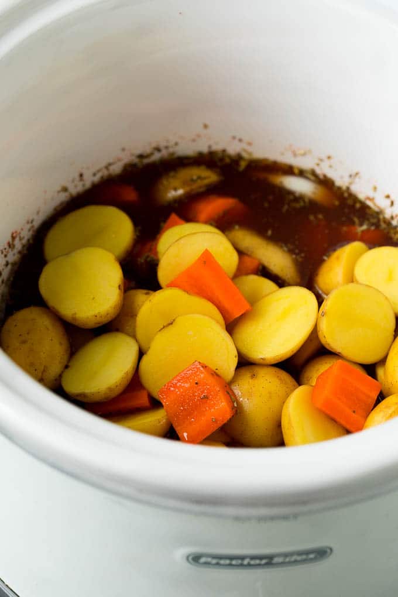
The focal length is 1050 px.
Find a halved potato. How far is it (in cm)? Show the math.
Location: (187, 351)
Opposite edges: (139, 369), (230, 336)
Size in the image = √((230 - 139)² + (369 - 336)²) = 97 px
Real size ≈ 4.5 cm
Depth = focal length · real size / size in the image = 1050 · 4.5 / 97 = 48.7 cm
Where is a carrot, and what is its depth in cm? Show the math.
Location: (197, 402)
Opposite edges: (195, 443), (199, 362)
Size in the image = √((199 - 195)² + (443 - 362)²) = 81 px
Real size ≈ 3.6 cm
Depth = focal length · real size / size in the image = 1050 · 3.6 / 81 = 46.7 cm
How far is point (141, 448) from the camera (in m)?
0.376
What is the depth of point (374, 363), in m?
0.523
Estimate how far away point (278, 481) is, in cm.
36.8
